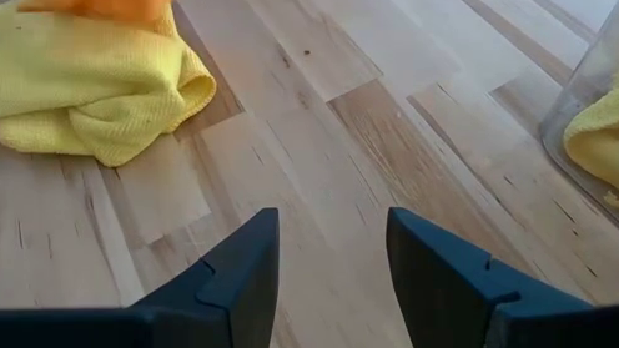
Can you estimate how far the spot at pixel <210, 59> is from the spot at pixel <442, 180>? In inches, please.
6.4
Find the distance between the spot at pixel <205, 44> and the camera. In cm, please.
26.8
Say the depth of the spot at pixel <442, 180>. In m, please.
0.221
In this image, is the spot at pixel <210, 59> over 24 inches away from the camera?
No
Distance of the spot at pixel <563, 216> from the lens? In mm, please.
211
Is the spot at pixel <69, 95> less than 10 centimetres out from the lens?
No
